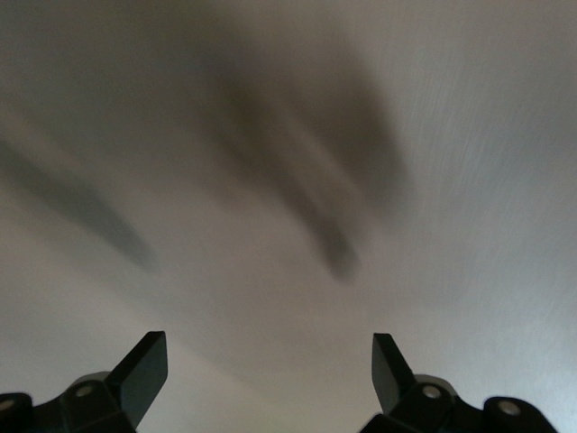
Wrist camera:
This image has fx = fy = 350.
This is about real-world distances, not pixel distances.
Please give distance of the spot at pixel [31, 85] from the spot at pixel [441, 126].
roughly 139 millimetres
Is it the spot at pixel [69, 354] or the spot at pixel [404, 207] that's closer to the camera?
the spot at pixel [404, 207]
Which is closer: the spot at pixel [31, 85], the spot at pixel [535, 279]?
the spot at pixel [31, 85]
